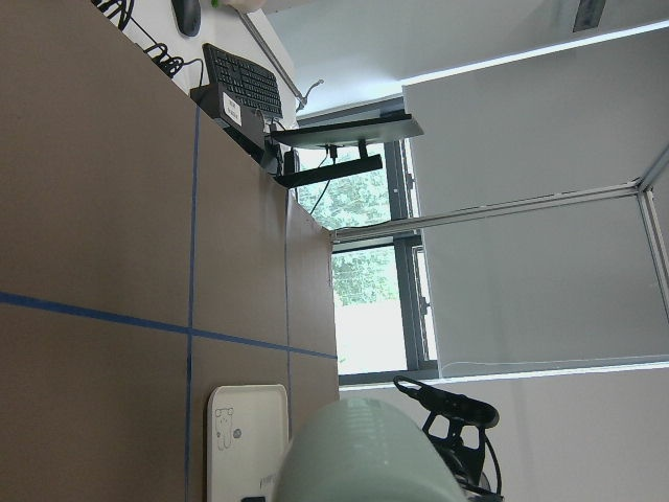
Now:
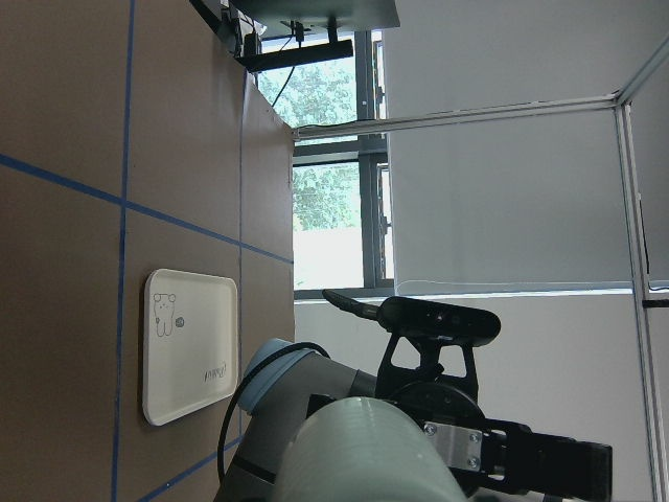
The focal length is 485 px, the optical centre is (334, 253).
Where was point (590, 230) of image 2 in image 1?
[633, 303]
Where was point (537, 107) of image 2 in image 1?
[561, 198]
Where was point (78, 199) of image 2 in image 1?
[155, 335]
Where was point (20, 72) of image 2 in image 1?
[113, 240]
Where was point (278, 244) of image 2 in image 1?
[323, 342]
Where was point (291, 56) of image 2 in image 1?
[327, 172]
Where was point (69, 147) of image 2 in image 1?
[148, 293]
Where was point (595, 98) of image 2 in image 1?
[617, 187]
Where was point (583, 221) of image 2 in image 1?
[626, 294]
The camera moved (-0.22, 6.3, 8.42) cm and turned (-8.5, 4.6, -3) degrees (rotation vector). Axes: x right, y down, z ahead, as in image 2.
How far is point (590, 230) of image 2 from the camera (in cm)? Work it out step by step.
In image 1: (633, 303)
Lens distortion: small
Without the rotation = (633, 303) rotated by (8.5, -4.6, 3) degrees = (579, 244)
Shift in y = 244 - 230 = 14 px
Pixels from centre = 244 - 253 = -9 px
Depth = (focal length * move down - pixels from centre * move ahead) / shift = (485 * 6.3 - (-9) * 8.42) / 14 = (3055.5 - (-75.78)) / 14 = 3131.28 / 14 = 223.7 cm
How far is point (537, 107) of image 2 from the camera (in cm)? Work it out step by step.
In image 1: (561, 198)
Lens distortion: small
Without the rotation = (561, 198) rotated by (8.5, -4.6, 3) degrees = (525, 138)
Shift in y = 138 - 107 = 31 px
Pixels from centre = 138 - 253 = -115 px
Depth = (focal length * move down - pixels from centre * move ahead) / shift = (485 * 6.3 - (-115) * 8.42) / 31 = (3055.5 - (-968.3)) / 31 = 4023.8 / 31 = 129.8 cm
